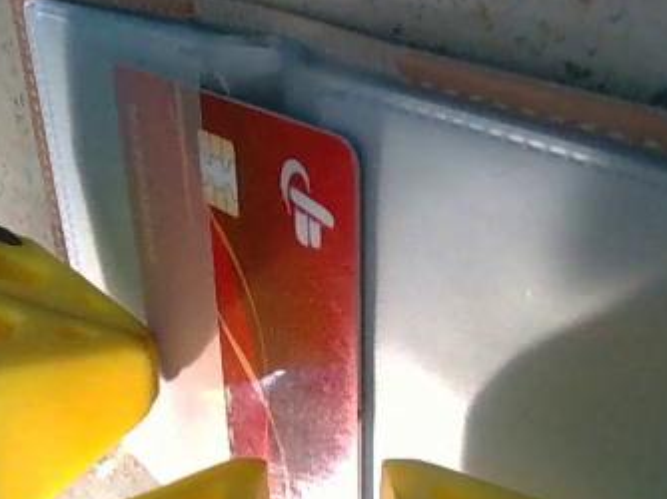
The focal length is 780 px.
Query: The red card at (x=290, y=300) is how far from point (x=572, y=356)? Measure in centimetres.
Result: Approximately 3.9 centimeters.
Query: From the camera, how far is point (x=222, y=492)? Measure in centimetres.
Result: Approximately 8.1 centimeters.
Query: farther from camera: point (x=572, y=356) than point (x=226, y=2)? (yes/no)
Result: No.
